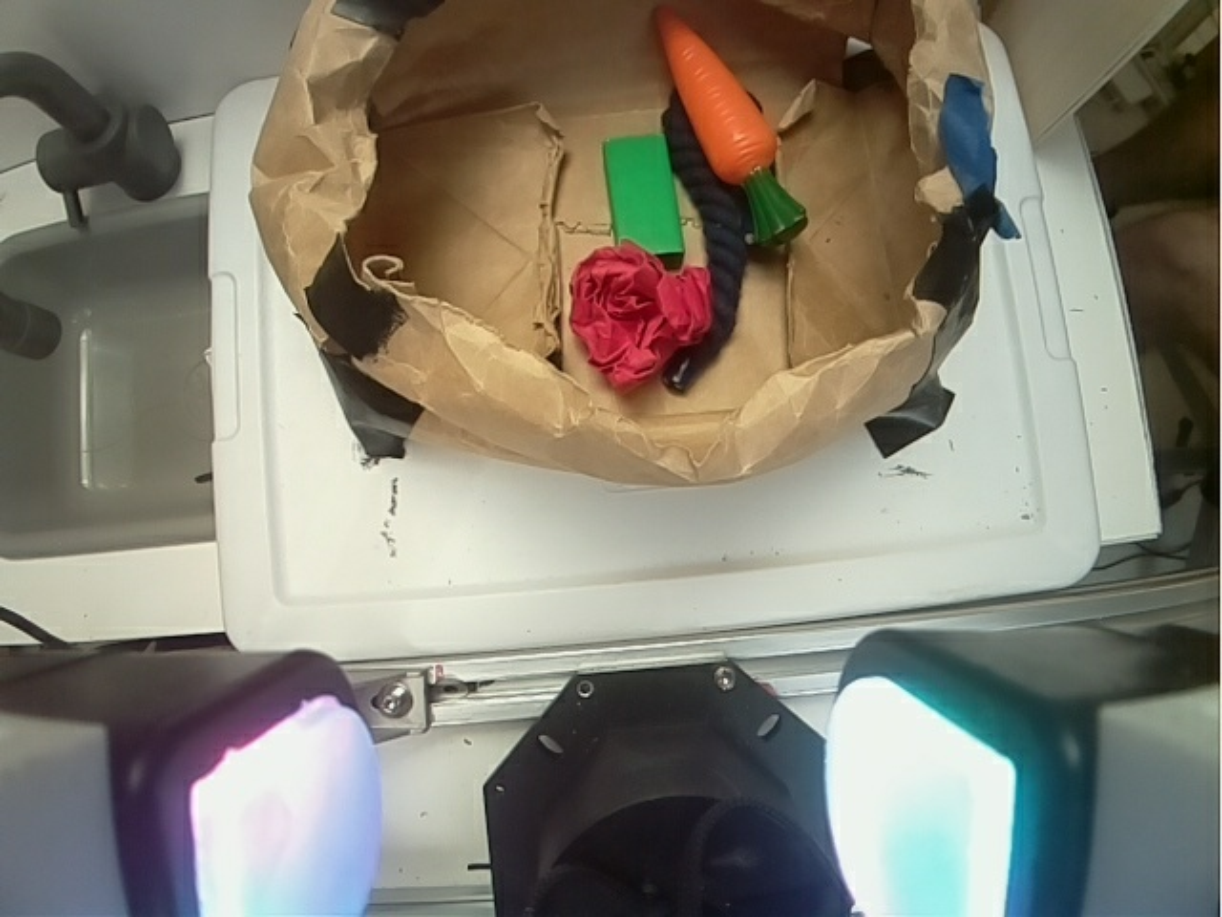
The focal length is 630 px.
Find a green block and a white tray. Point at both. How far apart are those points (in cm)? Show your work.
Green block: pixel (644, 193), depth ≈ 28.3 cm
White tray: pixel (632, 556), depth ≈ 28.3 cm
Offset across the image ≈ 16.4 cm
Depth offset = 28.3 - 28.3 = 0.0 cm
Straight-line distance = sqrt(offset across the image^2 + depth offset^2) = sqrt(16.4^2 + 0.0^2) = 16.4 cm
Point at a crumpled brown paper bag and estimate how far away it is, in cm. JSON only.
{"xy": [457, 373], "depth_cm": 17.2}
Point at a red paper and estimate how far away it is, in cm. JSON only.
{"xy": [640, 316], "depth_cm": 25.7}
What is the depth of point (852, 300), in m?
0.288
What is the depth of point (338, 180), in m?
0.198
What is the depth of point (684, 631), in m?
0.280
